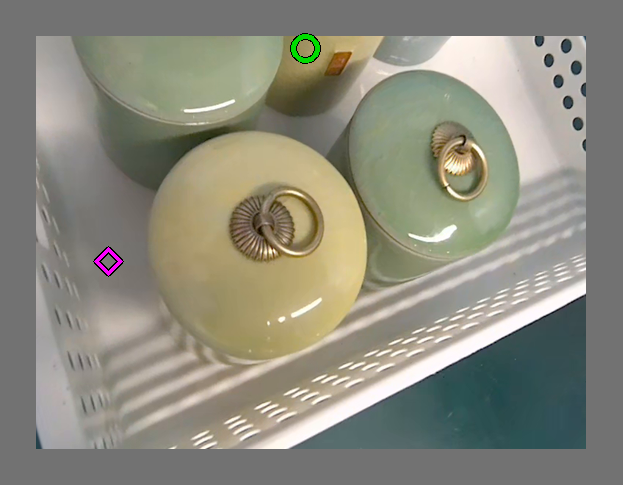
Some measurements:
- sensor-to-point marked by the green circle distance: 222 millimetres
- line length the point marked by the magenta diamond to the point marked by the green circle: 131 millimetres
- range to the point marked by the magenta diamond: 239 millimetres
